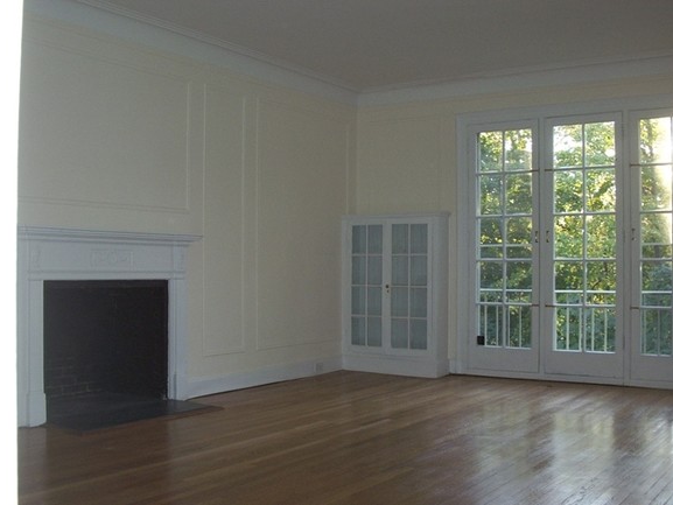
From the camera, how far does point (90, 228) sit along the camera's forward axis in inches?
233

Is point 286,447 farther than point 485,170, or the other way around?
point 485,170

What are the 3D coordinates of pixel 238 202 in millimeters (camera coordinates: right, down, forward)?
(-877, -449, 7232)

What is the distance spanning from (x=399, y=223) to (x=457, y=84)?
155cm

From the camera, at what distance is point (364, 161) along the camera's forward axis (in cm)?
886

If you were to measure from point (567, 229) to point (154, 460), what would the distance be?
475cm

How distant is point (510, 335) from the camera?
8.00 metres

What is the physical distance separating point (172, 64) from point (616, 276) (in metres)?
4.40

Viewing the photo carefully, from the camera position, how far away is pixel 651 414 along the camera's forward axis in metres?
5.99

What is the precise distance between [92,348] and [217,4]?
2.83 metres

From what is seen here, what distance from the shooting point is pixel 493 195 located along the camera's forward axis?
8112 mm

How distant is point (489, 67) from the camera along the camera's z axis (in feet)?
25.4

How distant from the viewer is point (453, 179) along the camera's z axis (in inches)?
328

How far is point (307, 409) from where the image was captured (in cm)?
623

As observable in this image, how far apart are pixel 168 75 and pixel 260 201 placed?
148cm

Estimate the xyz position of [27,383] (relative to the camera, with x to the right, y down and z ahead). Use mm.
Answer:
(-2067, 874, 5420)

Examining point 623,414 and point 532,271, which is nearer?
point 623,414

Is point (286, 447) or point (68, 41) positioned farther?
point (68, 41)

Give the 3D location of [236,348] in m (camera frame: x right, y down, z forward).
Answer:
(-0.89, 0.85, 7.20)

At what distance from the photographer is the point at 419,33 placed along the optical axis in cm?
668

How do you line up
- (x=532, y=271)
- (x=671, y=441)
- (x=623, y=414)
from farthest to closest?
1. (x=532, y=271)
2. (x=623, y=414)
3. (x=671, y=441)

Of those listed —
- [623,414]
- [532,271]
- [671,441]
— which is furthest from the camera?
[532,271]

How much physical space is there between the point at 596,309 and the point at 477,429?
104 inches
